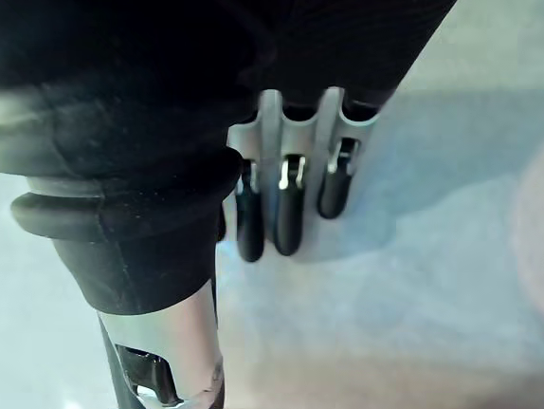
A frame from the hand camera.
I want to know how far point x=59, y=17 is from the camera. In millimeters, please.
about 34 mm
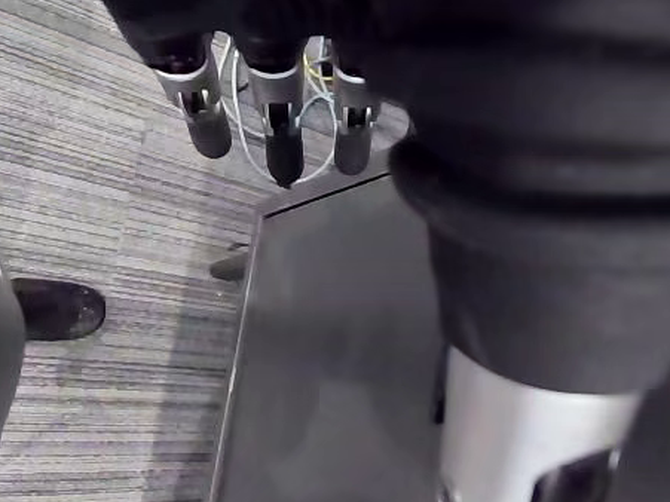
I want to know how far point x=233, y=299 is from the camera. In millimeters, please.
about 635 mm
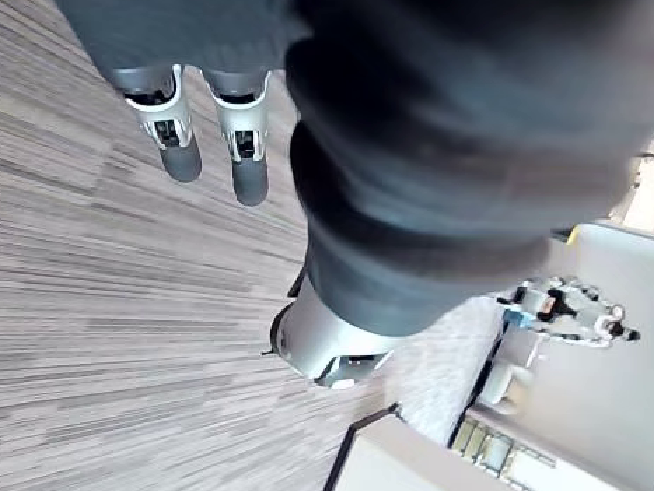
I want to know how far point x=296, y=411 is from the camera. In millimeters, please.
about 1656 mm
